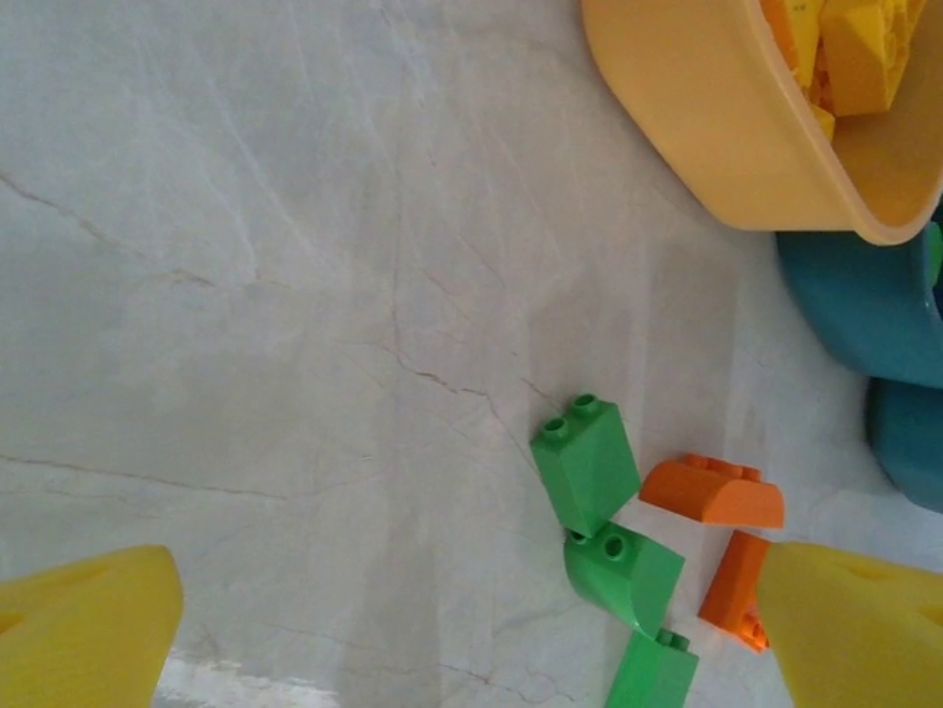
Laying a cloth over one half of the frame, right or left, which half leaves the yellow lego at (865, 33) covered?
right
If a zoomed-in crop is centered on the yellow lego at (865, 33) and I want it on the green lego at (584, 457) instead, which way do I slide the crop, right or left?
left
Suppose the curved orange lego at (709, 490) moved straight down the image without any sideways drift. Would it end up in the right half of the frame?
yes
